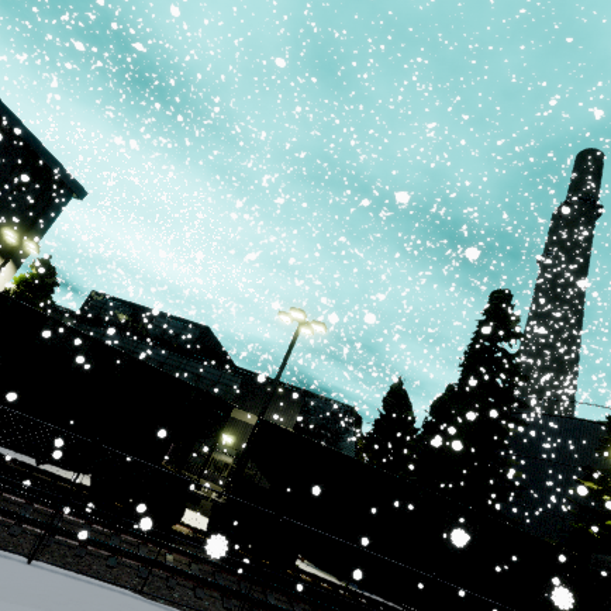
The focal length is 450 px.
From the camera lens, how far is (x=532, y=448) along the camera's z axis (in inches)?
1162

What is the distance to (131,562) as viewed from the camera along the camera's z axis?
9.63 meters

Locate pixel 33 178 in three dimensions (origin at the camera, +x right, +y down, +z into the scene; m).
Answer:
(-17.88, -8.37, 30.37)

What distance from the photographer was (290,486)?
15.1 meters

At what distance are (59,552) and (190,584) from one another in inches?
116

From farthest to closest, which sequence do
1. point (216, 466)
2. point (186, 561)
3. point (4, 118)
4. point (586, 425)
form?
point (586, 425) > point (4, 118) > point (216, 466) > point (186, 561)

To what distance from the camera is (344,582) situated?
21067 mm

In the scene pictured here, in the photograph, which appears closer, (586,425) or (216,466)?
(216,466)

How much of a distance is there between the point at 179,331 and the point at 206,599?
24.2 meters

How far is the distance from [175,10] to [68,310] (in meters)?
28.9

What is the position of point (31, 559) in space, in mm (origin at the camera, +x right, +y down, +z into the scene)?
(-4720, 4407, 8031)

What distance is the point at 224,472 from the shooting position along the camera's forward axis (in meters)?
24.1

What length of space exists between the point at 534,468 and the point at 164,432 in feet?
89.3

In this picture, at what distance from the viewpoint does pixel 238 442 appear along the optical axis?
24536 mm

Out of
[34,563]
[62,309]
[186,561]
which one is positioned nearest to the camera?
[34,563]

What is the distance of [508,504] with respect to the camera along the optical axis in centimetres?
2892

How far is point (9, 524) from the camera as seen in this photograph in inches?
364

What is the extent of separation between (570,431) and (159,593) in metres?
27.9

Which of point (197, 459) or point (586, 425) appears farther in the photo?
point (586, 425)

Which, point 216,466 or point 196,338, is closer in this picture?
point 216,466

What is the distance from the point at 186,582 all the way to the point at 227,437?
14.4 meters

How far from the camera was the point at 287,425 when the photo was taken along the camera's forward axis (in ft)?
79.9

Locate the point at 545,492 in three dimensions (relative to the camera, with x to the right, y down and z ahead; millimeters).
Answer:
(15005, 11650, 27587)
